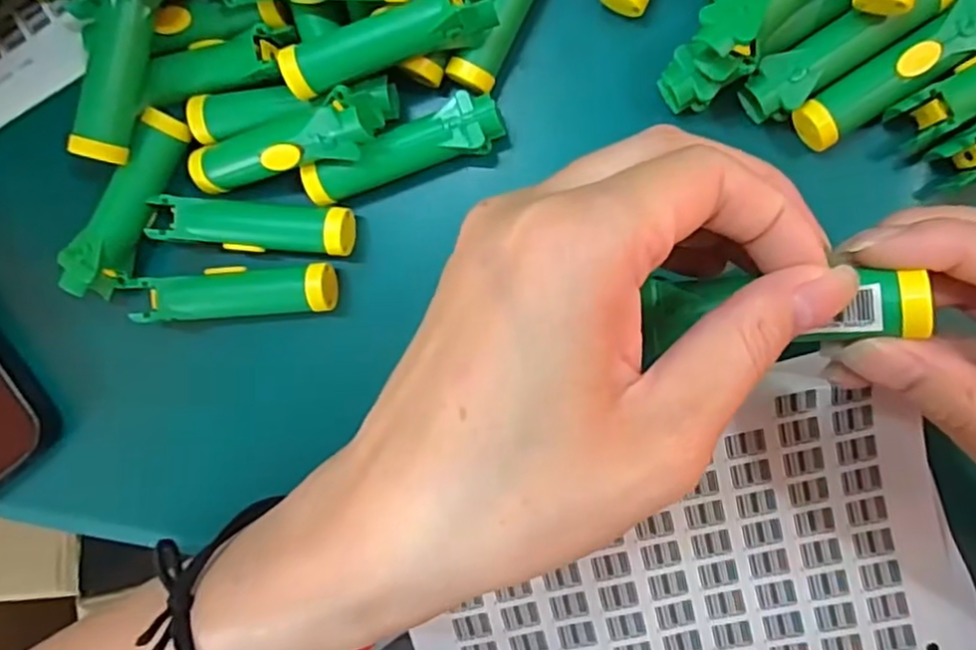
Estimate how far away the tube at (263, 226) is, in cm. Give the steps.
Edge pixels: (148, 219), (356, 234)
Physical size ≈ 8.5 cm
Size in pixels = √((356 − 148)² + (234 − 219)²) = 209 px
Focal length ≈ 660 px
Depth = focal length × physical size ÷ size in pixels = 660 × 8.5 ÷ 209 = 26.8 cm
